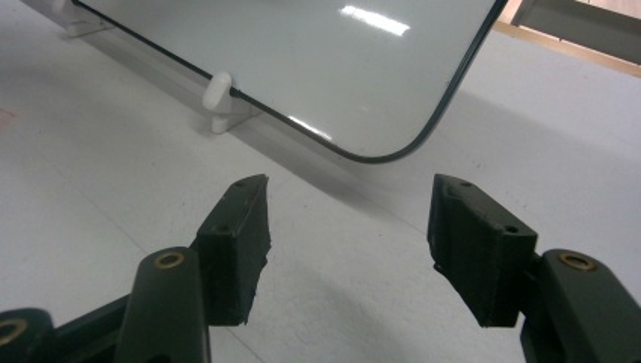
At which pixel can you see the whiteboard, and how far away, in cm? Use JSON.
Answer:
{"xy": [318, 68], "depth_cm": 16.5}

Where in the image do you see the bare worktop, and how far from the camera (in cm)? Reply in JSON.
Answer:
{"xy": [97, 188], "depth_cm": 16.5}

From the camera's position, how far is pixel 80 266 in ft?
0.45

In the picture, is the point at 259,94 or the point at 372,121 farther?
the point at 259,94

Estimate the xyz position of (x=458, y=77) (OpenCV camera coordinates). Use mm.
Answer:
(60, -45, 142)

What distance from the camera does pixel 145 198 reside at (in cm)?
16.4

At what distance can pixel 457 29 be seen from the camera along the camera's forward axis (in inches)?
5.55

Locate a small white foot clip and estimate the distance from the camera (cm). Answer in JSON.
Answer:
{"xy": [219, 94], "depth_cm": 18.1}

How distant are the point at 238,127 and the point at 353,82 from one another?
8.3 cm

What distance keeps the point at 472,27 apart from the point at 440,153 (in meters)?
0.09

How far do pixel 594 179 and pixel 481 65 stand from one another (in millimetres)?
136

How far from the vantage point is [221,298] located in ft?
0.24

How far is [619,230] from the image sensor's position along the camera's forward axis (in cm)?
18.1

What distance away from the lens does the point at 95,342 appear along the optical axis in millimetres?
59

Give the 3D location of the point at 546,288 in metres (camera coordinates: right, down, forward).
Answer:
(0.043, 0.020, 0.061)

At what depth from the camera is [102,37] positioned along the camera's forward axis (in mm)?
263

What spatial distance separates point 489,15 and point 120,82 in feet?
0.74

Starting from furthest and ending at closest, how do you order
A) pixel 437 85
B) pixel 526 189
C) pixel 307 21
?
1. pixel 526 189
2. pixel 307 21
3. pixel 437 85

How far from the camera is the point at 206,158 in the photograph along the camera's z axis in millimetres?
187
